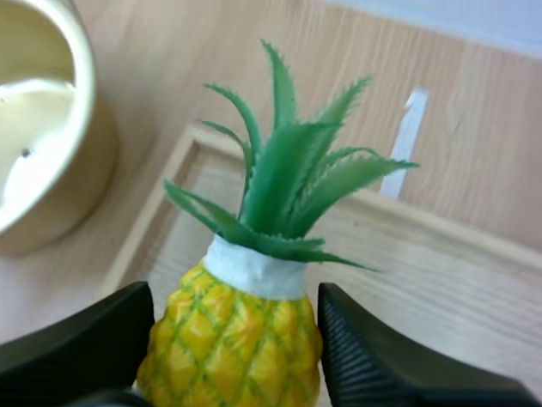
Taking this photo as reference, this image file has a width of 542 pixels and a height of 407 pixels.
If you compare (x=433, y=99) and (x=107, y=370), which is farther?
(x=433, y=99)

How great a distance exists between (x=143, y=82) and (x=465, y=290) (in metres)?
0.254

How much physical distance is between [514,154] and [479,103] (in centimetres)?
4.2

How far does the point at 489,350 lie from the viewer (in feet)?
0.573

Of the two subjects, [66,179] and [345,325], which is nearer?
[345,325]

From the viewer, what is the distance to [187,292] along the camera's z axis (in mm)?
100

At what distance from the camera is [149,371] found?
9.5 centimetres

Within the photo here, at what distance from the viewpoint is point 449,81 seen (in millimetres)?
234

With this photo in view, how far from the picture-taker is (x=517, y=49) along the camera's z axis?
237mm

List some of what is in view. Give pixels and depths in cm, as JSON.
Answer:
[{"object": "pineapple", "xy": [232, 333], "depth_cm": 8.8}]

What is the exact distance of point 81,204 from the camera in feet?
0.647

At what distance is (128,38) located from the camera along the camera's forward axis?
26.0 cm

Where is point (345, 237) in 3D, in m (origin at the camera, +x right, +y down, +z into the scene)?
(0.044, 0.020, 0.196)

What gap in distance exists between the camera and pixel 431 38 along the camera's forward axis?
246mm

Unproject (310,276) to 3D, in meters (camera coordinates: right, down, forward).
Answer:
(0.023, 0.042, 0.191)

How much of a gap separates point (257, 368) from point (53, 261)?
7.20 inches

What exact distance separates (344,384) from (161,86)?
23.0 cm
